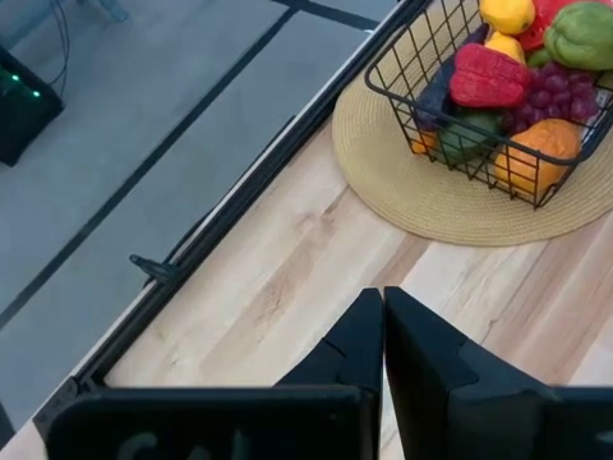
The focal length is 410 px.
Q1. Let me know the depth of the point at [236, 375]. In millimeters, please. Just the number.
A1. 453

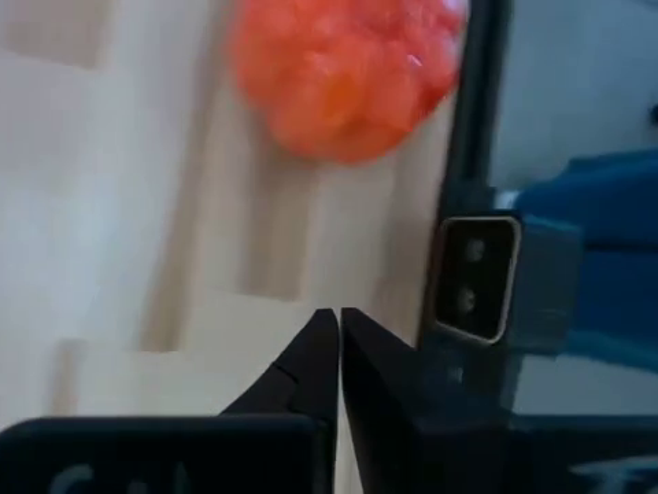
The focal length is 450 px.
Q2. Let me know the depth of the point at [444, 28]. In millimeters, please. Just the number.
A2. 145

